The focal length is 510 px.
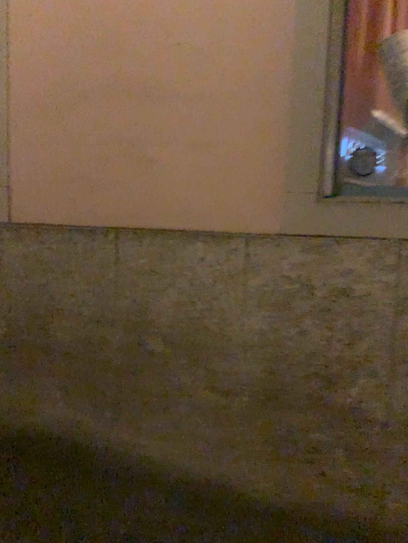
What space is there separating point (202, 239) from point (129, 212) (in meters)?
0.37

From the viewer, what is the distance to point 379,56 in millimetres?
2388

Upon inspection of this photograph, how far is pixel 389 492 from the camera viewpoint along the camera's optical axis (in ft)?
6.87

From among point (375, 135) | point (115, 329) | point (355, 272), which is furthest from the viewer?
point (115, 329)

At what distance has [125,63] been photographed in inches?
91.6

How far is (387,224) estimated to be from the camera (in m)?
2.06

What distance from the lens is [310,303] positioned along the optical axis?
2149 millimetres

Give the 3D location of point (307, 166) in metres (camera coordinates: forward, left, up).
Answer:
(2.16, -0.44, 0.44)

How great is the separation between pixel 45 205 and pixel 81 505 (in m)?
1.39

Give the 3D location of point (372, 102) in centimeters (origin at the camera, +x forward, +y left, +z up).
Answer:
(224, -74, 74)

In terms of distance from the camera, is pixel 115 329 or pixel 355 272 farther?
pixel 115 329

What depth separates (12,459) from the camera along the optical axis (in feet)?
8.15

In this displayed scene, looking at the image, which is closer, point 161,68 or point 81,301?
point 161,68

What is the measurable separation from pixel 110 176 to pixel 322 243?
102 centimetres

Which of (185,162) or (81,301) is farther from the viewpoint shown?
(81,301)

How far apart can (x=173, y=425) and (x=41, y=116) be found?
1598mm

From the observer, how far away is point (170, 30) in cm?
226

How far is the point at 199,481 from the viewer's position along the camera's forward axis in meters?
2.33

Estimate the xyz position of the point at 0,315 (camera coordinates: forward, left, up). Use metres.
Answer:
(2.58, 1.02, -0.22)

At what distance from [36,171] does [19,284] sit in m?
0.56

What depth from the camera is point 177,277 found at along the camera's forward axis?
7.57 feet

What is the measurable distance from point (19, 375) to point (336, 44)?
2166mm

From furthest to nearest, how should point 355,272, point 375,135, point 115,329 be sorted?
point 115,329
point 375,135
point 355,272
